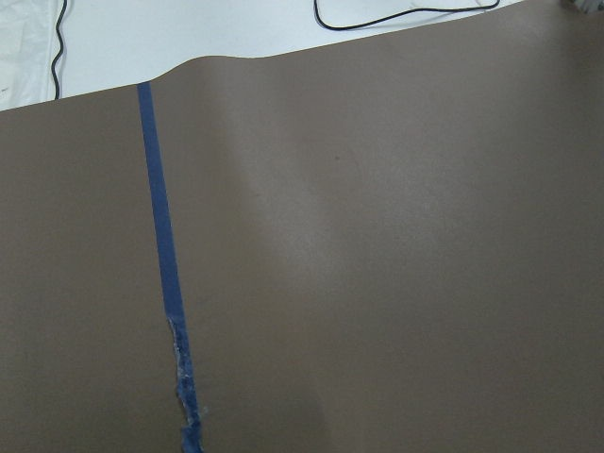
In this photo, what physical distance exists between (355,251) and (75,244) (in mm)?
172

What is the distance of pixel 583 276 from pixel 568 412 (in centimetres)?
8.0

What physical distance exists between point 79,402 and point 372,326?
0.516 feet

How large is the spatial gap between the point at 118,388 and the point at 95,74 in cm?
41.9

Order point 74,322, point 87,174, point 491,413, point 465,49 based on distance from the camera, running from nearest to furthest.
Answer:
1. point 491,413
2. point 74,322
3. point 87,174
4. point 465,49

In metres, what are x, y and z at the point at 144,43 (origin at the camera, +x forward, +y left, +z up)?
(0.543, 0.195, 0.230)

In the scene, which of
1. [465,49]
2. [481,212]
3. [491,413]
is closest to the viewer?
[491,413]

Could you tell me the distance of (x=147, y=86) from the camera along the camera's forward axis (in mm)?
344

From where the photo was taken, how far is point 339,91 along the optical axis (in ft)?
1.11

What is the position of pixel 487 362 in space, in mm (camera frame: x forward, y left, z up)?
(229, -97, -70)

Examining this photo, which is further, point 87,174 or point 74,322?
point 87,174

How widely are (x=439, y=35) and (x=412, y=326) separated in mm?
258

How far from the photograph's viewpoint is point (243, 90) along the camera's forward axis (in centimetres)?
34.0

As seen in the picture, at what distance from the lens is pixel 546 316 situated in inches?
9.49

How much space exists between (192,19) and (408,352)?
0.52 metres

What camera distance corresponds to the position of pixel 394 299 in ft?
0.81

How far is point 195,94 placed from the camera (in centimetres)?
33.8

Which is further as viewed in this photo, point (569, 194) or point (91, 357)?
point (569, 194)

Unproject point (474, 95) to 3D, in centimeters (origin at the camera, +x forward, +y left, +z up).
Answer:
(33.2, -13.0, 10.1)

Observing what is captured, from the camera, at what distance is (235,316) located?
0.805 feet

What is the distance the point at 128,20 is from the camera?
569 millimetres

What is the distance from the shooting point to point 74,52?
53.6cm

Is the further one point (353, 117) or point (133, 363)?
point (353, 117)
